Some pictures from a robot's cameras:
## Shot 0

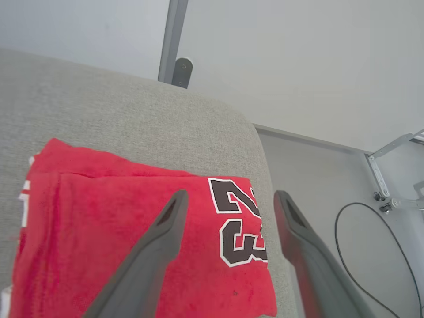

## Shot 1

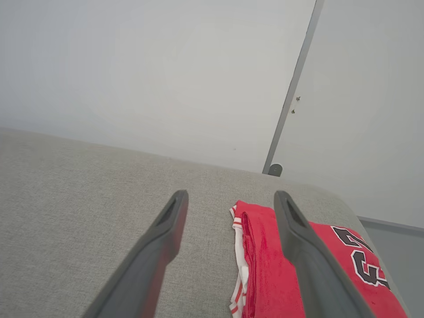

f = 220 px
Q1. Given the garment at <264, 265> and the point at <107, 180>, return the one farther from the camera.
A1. the point at <107, 180>

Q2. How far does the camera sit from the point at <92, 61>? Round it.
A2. 58 cm

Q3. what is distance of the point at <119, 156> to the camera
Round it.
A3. 44 cm

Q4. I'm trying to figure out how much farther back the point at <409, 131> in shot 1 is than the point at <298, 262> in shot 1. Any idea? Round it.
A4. 55 cm

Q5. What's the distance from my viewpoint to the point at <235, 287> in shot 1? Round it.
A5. 24 cm

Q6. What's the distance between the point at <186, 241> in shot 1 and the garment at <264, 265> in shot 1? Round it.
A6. 11 cm

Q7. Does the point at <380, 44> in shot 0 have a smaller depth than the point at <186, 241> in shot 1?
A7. nope

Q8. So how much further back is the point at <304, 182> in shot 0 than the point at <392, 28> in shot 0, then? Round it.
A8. 43 cm

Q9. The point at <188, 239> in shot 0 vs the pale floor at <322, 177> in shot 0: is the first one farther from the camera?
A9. nope

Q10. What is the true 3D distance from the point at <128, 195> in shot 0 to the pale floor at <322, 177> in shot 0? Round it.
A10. 100 cm

